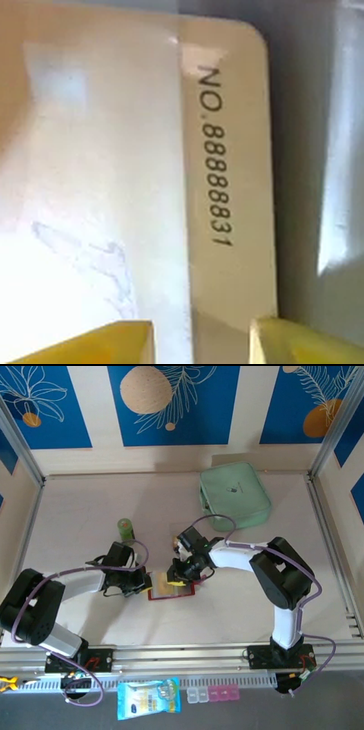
the tan-orange credit card @ (69, 138) range from camera	4 in
the surface at (310, 141) depth (from camera)	3 in
lens-to-surface at (339, 332) distance	4 in
the tan-orange credit card @ (69, 138) / the surface at (207, 71) distance	1 in
the surface at (33, 169)/the surface at (163, 29) closer to camera	the surface at (163, 29)
depth at the surface at (207, 71)	3 in
